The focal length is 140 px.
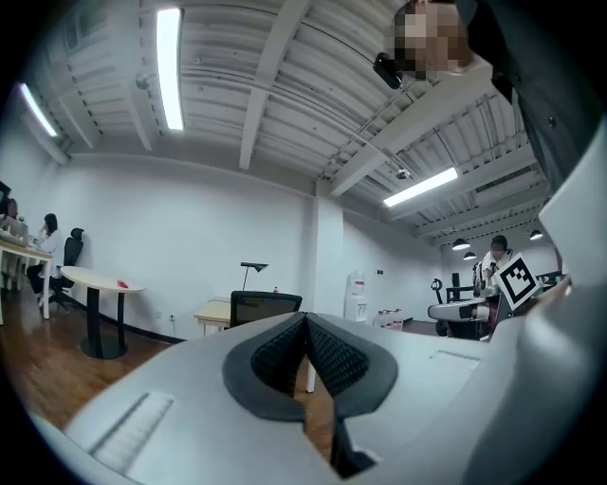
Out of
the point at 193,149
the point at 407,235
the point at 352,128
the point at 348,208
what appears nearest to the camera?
the point at 352,128

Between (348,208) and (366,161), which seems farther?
(348,208)

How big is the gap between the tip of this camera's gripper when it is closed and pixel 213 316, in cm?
110.5

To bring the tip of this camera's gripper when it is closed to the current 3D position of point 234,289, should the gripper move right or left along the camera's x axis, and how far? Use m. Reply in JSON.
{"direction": "left", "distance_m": 0.987}

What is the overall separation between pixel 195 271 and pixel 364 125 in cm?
307.7

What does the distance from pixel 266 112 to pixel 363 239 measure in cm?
301.6

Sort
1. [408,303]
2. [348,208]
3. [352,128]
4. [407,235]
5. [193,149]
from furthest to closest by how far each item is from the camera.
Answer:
[407,235], [408,303], [348,208], [193,149], [352,128]

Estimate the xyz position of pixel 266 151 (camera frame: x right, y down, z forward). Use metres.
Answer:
(-0.635, -1.539, 2.166)

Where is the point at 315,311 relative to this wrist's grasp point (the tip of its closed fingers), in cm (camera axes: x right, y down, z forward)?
(17.6, 101.1, 188.6)

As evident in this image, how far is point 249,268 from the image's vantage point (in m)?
2.023

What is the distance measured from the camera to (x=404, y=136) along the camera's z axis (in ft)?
4.167

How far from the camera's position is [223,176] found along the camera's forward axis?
6.852 feet

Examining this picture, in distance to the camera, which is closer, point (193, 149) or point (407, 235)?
point (193, 149)

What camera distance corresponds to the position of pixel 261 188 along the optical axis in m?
2.344

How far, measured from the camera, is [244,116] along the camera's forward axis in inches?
60.14

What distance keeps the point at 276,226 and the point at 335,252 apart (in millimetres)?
1089

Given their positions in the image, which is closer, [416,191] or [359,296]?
[416,191]

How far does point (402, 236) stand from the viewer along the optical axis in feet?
12.886

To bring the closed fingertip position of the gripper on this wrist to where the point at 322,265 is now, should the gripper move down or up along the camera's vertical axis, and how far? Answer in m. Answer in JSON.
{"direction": "down", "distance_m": 0.353}

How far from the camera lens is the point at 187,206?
5.807 feet

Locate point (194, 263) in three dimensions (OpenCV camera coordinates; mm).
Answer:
(-1510, 328, 1695)

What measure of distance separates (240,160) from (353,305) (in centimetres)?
311.1

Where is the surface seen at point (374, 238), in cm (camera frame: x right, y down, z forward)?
(175.3, -5.4, 329.1)

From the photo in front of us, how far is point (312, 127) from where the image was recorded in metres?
1.716

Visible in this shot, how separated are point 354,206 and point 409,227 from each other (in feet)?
9.106

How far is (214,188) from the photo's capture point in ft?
6.547

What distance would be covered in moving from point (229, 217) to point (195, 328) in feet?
5.563
